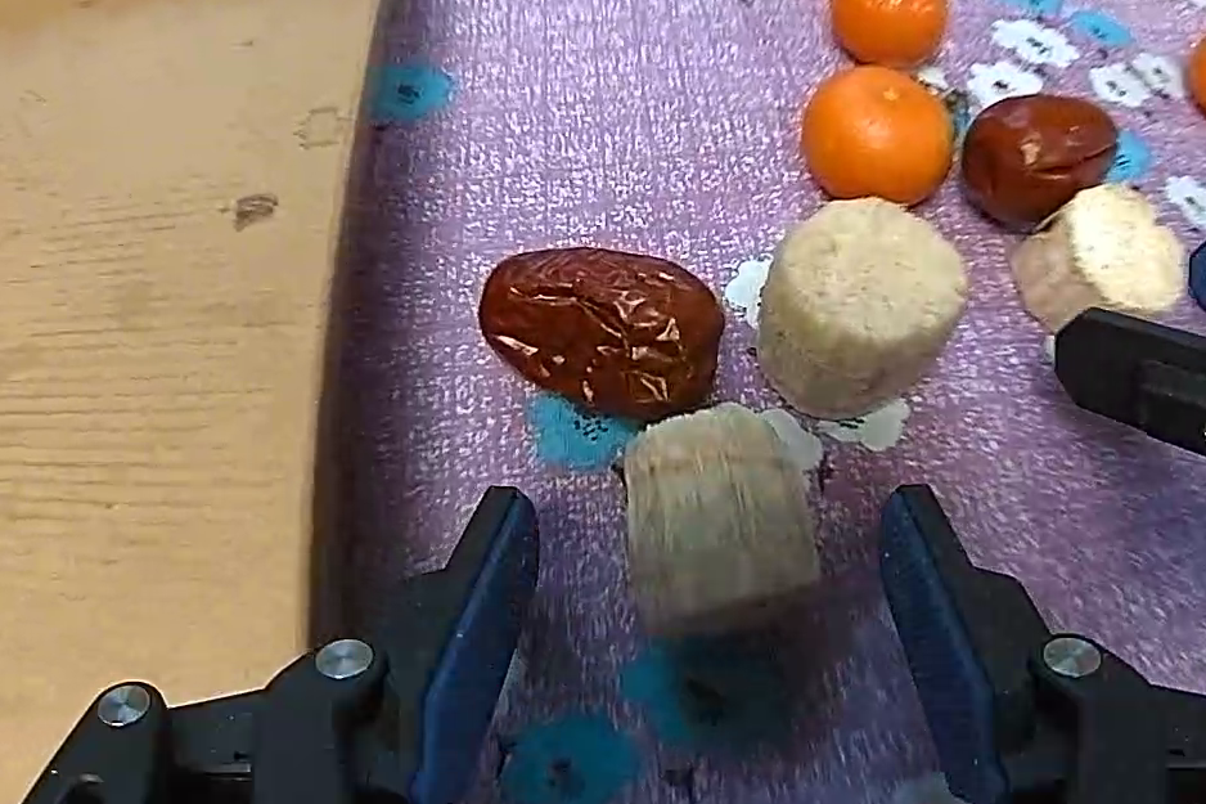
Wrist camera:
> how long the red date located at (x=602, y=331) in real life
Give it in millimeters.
43
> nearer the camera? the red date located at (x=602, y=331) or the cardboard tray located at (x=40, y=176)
red date
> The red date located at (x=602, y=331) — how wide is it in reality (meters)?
0.028
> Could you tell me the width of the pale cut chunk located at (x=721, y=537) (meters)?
0.028
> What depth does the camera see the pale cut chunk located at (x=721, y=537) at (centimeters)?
11.0
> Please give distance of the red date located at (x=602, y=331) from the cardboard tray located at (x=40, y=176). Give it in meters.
0.168
